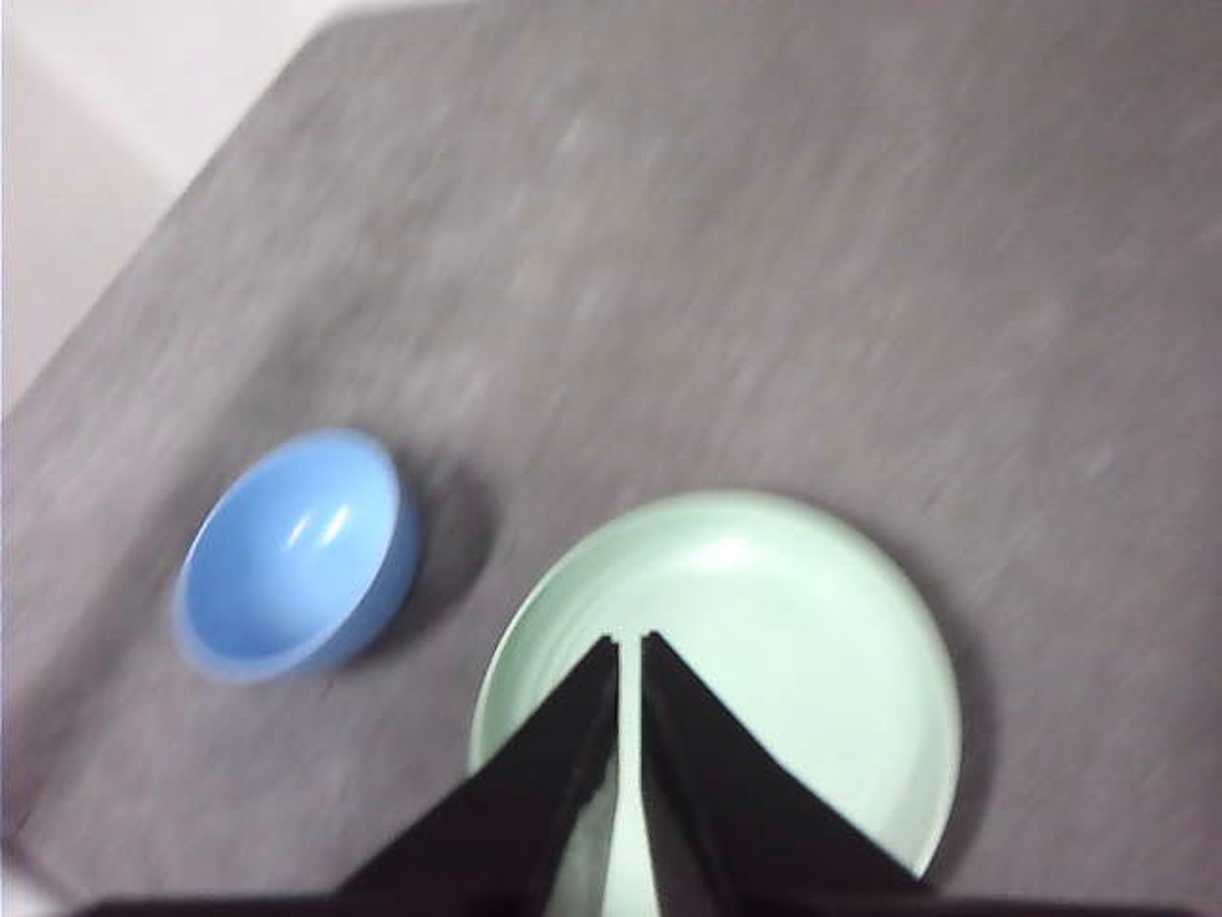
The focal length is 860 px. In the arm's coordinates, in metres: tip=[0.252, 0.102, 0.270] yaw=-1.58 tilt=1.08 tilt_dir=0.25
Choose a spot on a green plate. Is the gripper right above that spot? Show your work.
Green plate: pixel (808, 631)
Where the gripper would land: below the image
Error right in the image: about -0.022 m
Error up in the image: about 0.112 m
Image right, in the arm's axes = (cos(yaw), sin(yaw)) = (cos(-1.58), sin(-1.58)) = (-0.009, -1.000)
Image up, in the arm's axes = (-sin(yaw), cos(yaw)) = (1.000, -0.009)
Move = error right * image right + error up * image up = -0.022 * (-0.009, -1.000) + 0.112 * (1.000, -0.009) = (0.112, 0.021) m
New position = tip + move = (0.252, 0.102) + (0.112, 0.021) = (0.364, 0.123) m
Length of the move = sqrt(0.112^2 + 0.021^2) = 0.114 m
Lined up (within 0.02 m)? 0.114 >= 0.02, so no
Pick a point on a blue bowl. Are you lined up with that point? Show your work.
Blue bowl: pixel (298, 568)
Where the gripper would land: below the image
Error right in the image: about -0.304 m
Error up in the image: about 0.196 m
Image right, in the arm's axes = (cos(yaw), sin(yaw)) = (cos(-1.58), sin(-1.58)) = (-0.009, -1.000)
Image up, in the arm's axes = (-sin(yaw), cos(yaw)) = (1.000, -0.009)
Move = error right * image right + error up * image up = -0.304 * (-0.009, -1.000) + 0.196 * (1.000, -0.009) = (0.199, 0.302) m
New position = tip + move = (0.252, 0.102) + (0.199, 0.302) = (0.451, 0.404) m
Length of the move = sqrt(0.199^2 + 0.302^2) = 0.362 m
Lined up (within 0.02 m)? 0.362 >= 0.02, so no
